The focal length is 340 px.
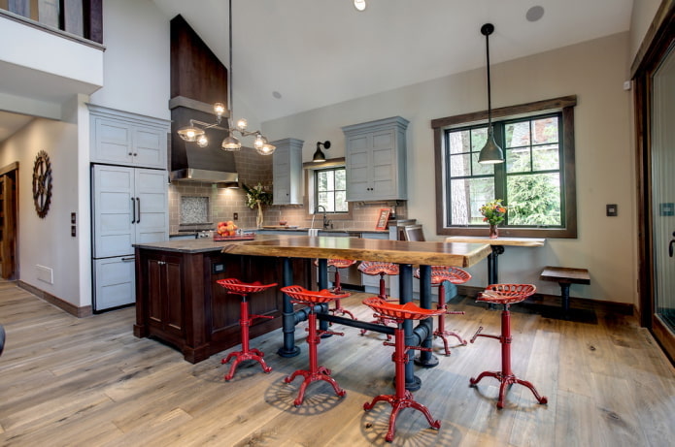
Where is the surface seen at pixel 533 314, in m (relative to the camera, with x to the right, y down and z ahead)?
(2.25, 1.05, 3.89)

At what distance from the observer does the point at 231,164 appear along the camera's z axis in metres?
5.96

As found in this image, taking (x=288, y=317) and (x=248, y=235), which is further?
(x=248, y=235)

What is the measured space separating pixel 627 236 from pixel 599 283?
23.6 inches

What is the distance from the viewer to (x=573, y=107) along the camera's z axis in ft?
12.9

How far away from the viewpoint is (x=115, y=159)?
441 centimetres

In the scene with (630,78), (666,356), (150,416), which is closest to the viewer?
(150,416)

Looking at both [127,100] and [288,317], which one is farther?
[127,100]

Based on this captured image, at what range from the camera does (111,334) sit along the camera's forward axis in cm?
348

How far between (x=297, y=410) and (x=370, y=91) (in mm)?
4747

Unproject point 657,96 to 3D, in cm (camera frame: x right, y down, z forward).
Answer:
(277, -110, 294)

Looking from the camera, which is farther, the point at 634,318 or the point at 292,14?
the point at 292,14

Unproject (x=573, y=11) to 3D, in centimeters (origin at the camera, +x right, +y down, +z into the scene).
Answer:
(252, -228, 363)

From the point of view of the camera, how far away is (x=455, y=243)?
8.06 ft

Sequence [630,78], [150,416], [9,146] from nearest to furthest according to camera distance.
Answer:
[150,416]
[630,78]
[9,146]

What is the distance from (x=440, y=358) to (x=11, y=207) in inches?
311

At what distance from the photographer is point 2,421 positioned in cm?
201

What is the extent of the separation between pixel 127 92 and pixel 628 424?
19.9 ft

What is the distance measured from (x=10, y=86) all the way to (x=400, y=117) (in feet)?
15.4

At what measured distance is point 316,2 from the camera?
4.45 m

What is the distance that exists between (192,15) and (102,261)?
390 cm

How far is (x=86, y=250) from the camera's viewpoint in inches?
165

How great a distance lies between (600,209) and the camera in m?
3.83
